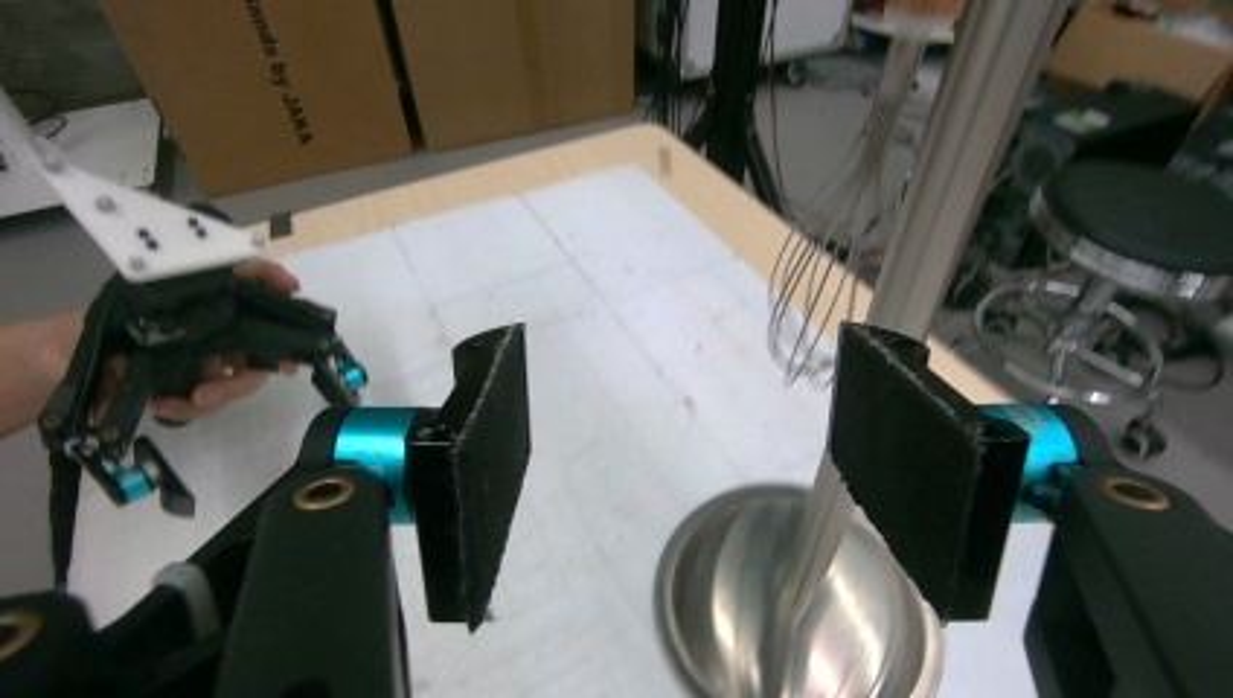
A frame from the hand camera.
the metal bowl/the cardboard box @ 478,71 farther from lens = the cardboard box
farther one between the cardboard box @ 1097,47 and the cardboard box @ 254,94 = the cardboard box @ 1097,47
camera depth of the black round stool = 0.946 metres
